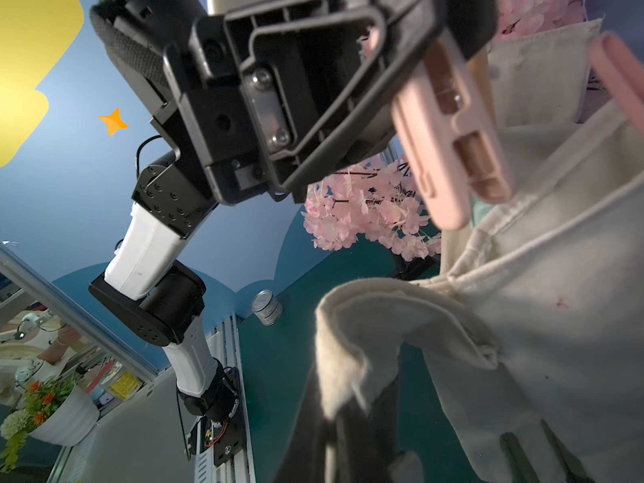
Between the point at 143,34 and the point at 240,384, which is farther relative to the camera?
the point at 240,384

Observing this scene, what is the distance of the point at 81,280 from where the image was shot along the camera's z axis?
735mm

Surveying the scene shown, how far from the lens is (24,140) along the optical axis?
605 mm

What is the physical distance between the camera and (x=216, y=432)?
62.6 cm

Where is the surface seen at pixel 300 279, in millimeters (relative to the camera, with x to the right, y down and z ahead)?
(-72, 117, 938)

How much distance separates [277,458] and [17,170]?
0.821 metres

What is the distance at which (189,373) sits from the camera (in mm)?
537

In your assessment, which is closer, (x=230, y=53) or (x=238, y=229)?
(x=230, y=53)

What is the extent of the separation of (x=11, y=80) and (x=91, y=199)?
0.866ft

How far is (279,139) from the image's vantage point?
0.352 feet

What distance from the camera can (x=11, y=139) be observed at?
0.597 meters

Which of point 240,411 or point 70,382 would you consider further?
point 70,382

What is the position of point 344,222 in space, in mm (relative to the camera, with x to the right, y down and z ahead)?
(35, -29, 414)

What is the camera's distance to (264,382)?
68.4 cm

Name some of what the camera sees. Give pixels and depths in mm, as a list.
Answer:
- pale pink plastic clothes peg (451,138): 70 mm

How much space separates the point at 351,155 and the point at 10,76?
867mm

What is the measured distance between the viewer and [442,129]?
2.73 inches

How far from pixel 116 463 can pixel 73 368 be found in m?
0.633
